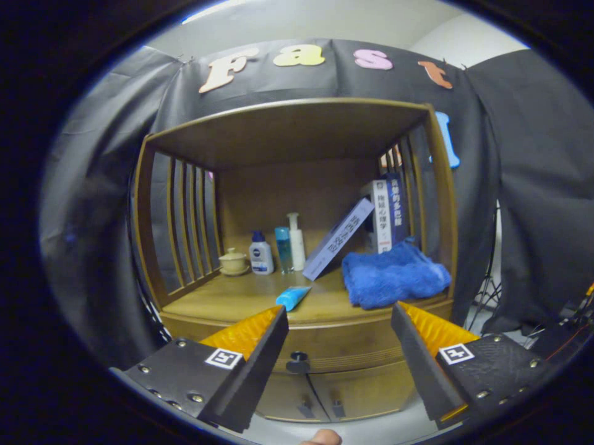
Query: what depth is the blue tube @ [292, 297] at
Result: 32 centimetres.
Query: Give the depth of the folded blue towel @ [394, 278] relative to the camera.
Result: 27 centimetres.
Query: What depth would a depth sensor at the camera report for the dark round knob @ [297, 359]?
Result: 25 centimetres.
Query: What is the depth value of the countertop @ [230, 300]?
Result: 38 centimetres.
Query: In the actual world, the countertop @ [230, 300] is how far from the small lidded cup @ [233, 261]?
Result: 18 centimetres.
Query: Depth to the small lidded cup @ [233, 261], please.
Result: 55 centimetres.
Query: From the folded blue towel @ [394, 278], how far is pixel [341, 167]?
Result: 47 centimetres.
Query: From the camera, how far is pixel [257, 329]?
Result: 11 centimetres.
